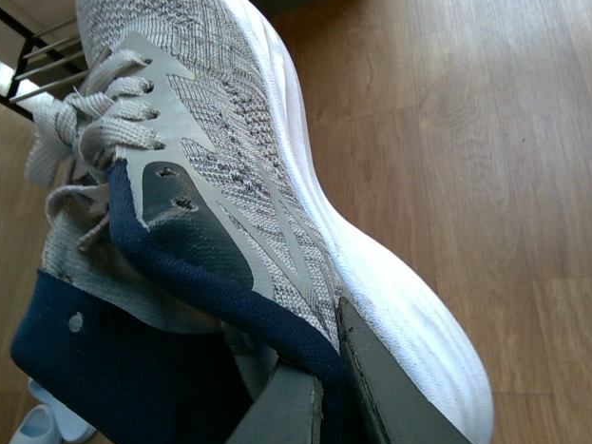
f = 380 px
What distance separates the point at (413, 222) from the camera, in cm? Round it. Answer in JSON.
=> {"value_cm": 56}
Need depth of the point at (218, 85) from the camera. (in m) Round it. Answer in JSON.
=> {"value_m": 0.13}
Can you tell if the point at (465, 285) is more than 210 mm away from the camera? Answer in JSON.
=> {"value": true}
